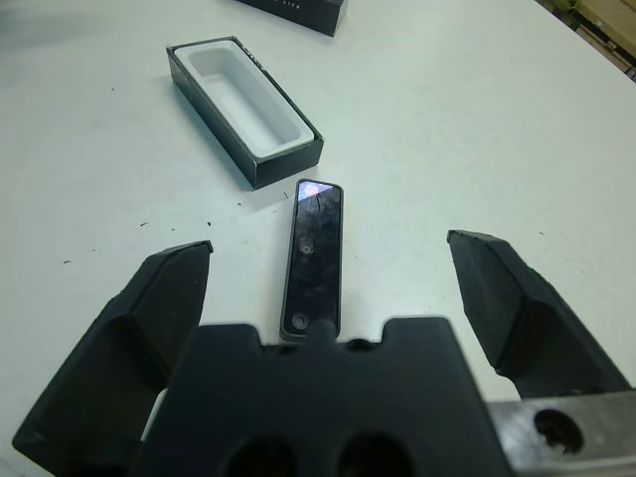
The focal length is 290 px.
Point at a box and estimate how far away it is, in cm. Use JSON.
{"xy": [263, 131], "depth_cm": 19.5}
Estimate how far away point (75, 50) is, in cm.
19.4
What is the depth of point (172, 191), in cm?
16.3
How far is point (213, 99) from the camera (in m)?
0.172
